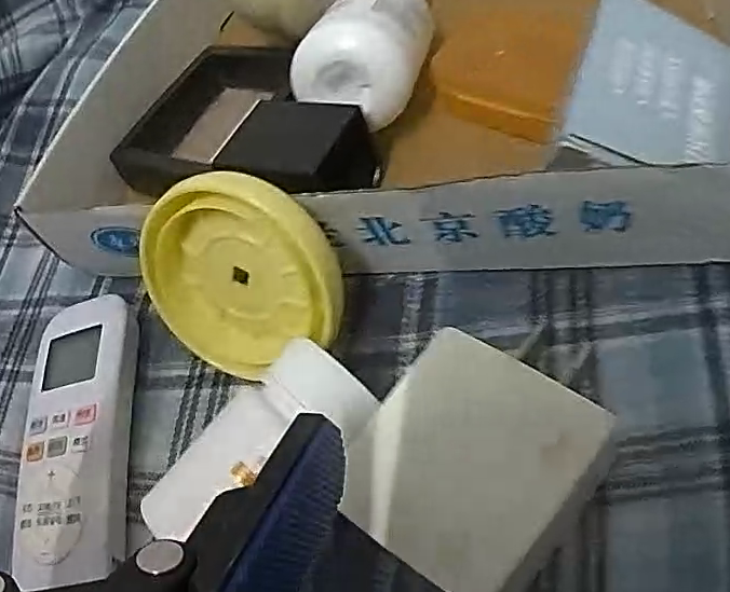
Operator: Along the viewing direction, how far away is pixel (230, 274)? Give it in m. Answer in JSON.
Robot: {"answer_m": 0.173}
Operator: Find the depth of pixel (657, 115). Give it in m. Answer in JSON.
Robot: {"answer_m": 0.148}
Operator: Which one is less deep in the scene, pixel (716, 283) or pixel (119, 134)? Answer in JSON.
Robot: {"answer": "pixel (716, 283)"}
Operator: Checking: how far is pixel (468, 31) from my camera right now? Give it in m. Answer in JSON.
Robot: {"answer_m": 0.217}
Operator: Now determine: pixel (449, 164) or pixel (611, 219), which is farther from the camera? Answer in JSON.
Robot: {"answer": "pixel (449, 164)"}
